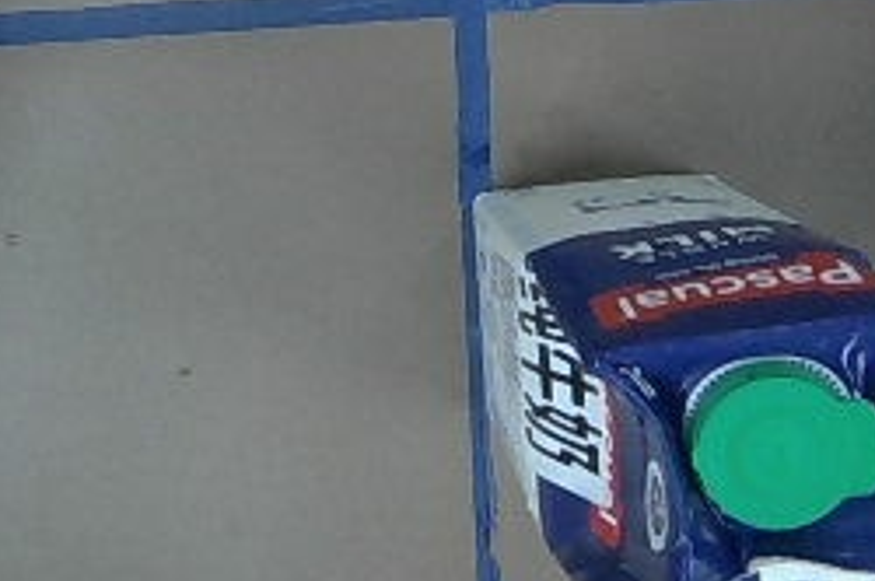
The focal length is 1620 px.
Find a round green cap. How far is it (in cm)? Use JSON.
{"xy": [789, 439], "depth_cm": 30.9}
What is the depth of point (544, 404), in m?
0.389
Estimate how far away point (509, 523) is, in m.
0.515
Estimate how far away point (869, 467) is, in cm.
30.9
